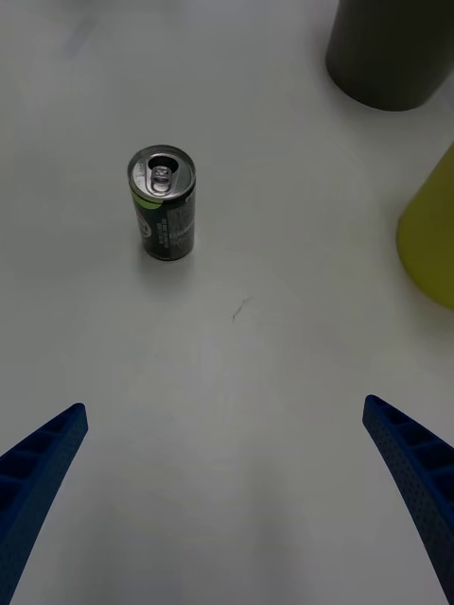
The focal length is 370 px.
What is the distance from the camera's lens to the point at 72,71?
428mm

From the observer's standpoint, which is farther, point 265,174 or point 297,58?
point 297,58

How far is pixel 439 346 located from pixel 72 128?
1.454 feet

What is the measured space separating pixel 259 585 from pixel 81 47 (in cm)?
58.2

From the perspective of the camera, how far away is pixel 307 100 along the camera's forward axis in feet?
1.509

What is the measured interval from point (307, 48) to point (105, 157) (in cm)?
32.2

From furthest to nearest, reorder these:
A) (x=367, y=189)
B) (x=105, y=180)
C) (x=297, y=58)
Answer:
(x=297, y=58) > (x=367, y=189) > (x=105, y=180)

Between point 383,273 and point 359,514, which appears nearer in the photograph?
point 359,514

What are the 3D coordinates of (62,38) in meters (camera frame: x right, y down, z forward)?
(-0.195, -0.325, 0.446)

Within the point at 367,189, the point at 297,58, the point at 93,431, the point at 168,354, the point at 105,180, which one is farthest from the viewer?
the point at 297,58

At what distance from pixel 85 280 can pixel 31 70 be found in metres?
0.278

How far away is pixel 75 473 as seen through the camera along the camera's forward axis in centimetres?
27.5

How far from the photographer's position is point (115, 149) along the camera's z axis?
394 mm

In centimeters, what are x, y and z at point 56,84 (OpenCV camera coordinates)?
(-19.0, -25.2, 41.8)

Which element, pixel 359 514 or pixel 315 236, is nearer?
pixel 359 514

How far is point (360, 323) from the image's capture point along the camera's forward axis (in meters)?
0.361

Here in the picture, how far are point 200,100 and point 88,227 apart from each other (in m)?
0.213

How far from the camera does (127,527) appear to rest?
26.9 centimetres

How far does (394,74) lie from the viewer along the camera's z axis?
42.7cm

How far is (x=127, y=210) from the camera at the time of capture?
36.9 cm

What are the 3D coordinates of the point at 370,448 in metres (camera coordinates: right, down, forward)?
(0.127, 0.124, 0.319)

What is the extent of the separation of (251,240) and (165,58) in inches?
10.68

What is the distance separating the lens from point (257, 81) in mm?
461
